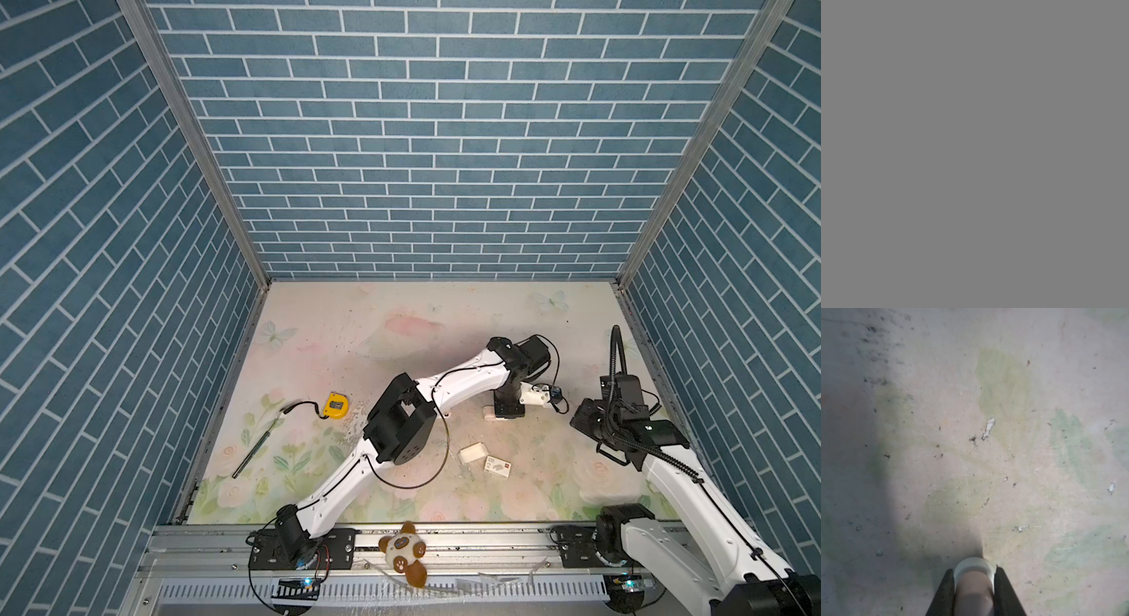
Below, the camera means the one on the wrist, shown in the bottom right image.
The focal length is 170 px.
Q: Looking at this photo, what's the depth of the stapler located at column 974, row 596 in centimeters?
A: 7.3
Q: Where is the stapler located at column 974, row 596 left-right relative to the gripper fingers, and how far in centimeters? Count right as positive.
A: 0.1
